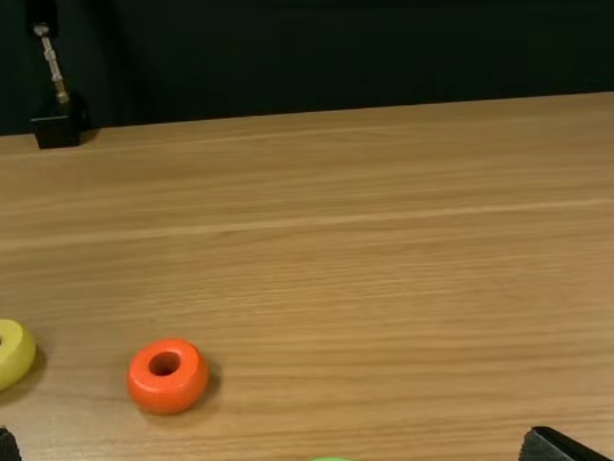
How far into the scene is the surface at 147,349, counting from the camera (mm)? Just the number.
278
between the surface at 429,160 and the surface at 67,29 which is further from camera
surface at 67,29
Please tell me the depth of the surface at 445,261 as seen from the camera. Measure in mm. Just the number.
371
